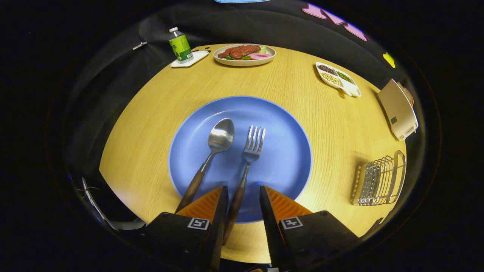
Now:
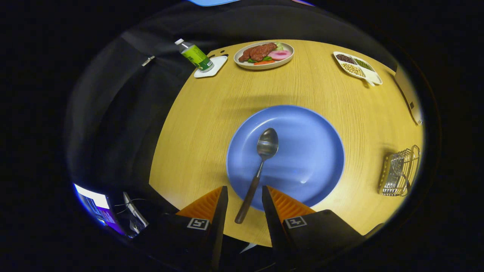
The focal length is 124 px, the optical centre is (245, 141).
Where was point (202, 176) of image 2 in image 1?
[146, 167]
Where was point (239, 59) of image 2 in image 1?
[219, 55]
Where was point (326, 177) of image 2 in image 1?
[290, 180]
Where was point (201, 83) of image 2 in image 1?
[174, 73]
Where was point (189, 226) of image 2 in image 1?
on the gripper
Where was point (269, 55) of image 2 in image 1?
[249, 55]
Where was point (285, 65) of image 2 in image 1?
[262, 66]
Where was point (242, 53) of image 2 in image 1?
[224, 50]
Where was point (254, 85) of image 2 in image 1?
[223, 79]
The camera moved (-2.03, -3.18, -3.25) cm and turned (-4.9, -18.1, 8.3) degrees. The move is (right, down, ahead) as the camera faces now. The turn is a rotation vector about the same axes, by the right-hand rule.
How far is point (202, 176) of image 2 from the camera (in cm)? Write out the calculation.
Same point in image 1: (146, 167)
Lens distortion: too large to triangulate
Estimated depth ≈ 27.9 cm
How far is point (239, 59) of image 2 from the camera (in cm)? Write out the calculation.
Same point in image 1: (219, 55)
Lens distortion: too large to triangulate
Estimated depth ≈ 34.5 cm
